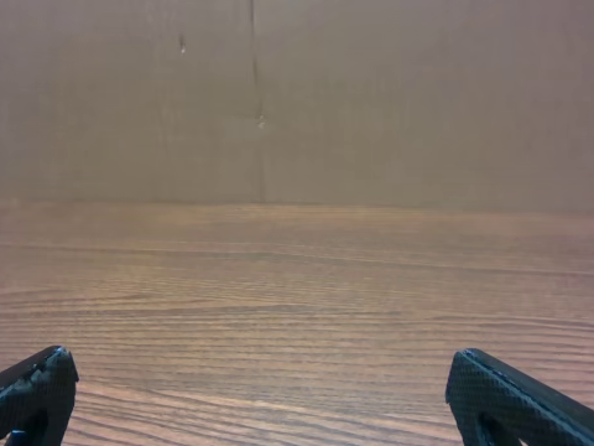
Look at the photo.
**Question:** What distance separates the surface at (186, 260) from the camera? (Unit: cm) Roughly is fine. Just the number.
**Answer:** 49

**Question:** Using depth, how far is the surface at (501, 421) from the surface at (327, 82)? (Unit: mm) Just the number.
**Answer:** 527

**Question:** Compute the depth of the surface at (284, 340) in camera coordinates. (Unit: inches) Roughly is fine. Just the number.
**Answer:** 14

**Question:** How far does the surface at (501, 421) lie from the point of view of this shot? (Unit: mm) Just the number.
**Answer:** 80

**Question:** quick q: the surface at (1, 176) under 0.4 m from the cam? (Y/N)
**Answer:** N

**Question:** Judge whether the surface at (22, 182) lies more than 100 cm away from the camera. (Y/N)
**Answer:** N

